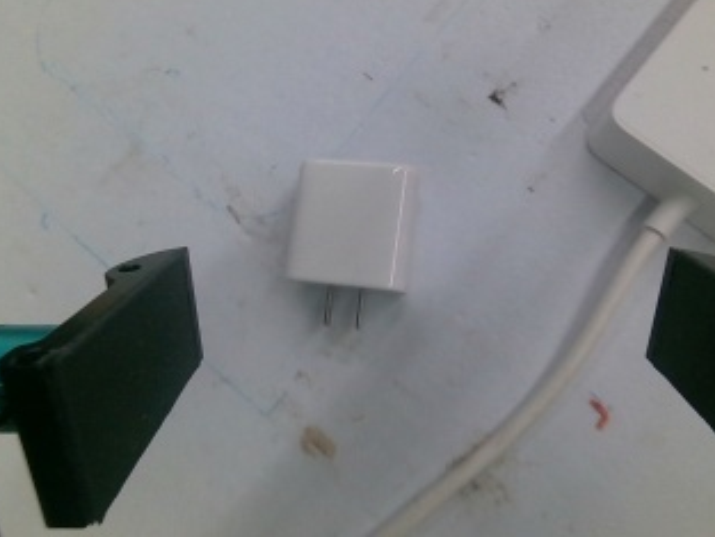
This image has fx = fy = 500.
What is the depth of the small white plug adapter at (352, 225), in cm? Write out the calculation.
Real size: about 4.9 cm
Edges: (345, 287), (360, 162)
Size in pixels = sqrt((360 - 345)^2 + (287 - 162)^2) = 126 px
Depth = focal length * real size / size in pixels = 500 * 4.9 / 126 = 19.4 cm
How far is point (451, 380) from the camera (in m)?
0.20
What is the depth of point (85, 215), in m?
0.23
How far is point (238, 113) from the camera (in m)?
0.23
